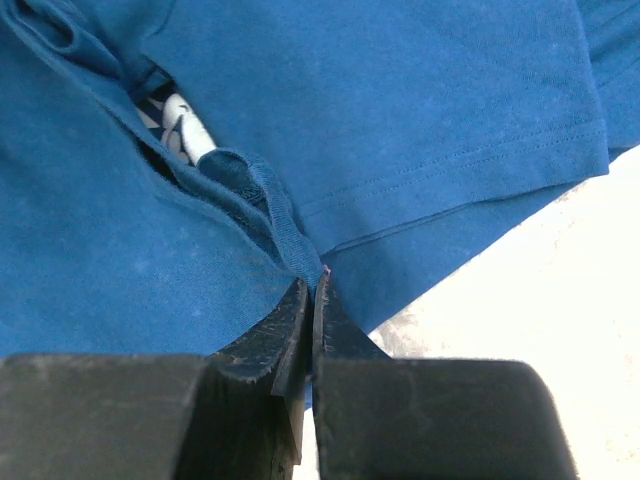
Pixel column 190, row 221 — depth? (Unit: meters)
About 0.182 metres.
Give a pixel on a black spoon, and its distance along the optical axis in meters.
This photo doesn't show any black spoon.
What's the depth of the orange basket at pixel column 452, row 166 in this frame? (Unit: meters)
I'd need a view that shows the orange basket, and this one doesn't.
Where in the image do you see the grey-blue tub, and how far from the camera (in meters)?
I can't see the grey-blue tub here.
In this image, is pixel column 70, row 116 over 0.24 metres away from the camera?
No.
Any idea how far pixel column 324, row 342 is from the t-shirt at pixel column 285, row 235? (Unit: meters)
About 0.068 metres.
